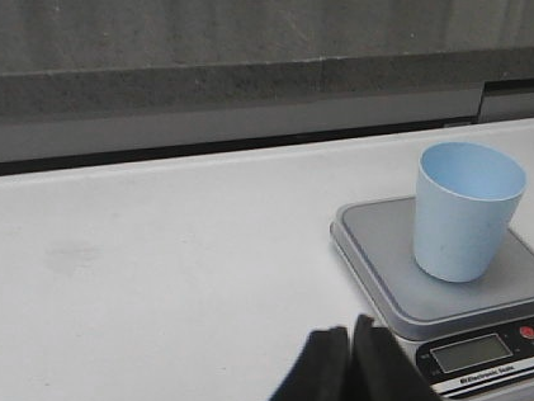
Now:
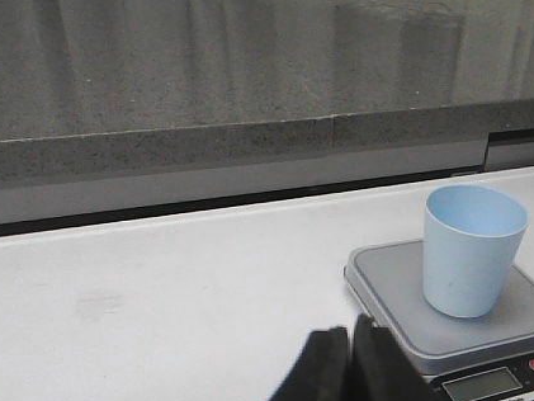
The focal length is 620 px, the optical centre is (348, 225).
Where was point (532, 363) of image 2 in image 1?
[522, 330]
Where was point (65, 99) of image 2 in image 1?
[31, 30]
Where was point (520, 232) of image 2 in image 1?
[518, 196]
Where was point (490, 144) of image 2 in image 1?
[485, 93]
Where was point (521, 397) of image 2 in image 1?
[511, 366]
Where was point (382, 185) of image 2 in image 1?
[371, 134]
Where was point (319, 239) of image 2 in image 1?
[304, 191]
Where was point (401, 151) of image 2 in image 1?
[393, 99]
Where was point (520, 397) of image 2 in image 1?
[510, 366]
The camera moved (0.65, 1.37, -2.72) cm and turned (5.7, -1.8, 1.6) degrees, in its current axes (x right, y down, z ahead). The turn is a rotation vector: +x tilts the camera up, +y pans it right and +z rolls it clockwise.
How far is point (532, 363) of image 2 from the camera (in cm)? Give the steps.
In image 1: (522, 330)
Lens distortion: small
Corrected for the turn = (522, 330) rotated by (-5.7, 1.8, -1.6) degrees = (551, 391)
Disparity in y = 391 - 363 = 28 px
Pixels from centre = 391 - 225 = 166 px
Depth = (focal length × move down - pixels from centre × move ahead) / disparity = (620 × 1.37 - 166 × (-2.72)) / 28 = (849.4 - (-451.52)) / 28 = 1300.92 / 28 = 46.5 cm
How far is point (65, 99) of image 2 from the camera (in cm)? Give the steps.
In image 1: (31, 30)
Lens distortion: small
Corrected for the turn = (31, 30) rotated by (-5.7, 1.8, -1.6) degrees = (58, 107)
Disparity in y = 107 - 99 = 8 px, too small to triangulate
Depth ≈ 63.0 cm
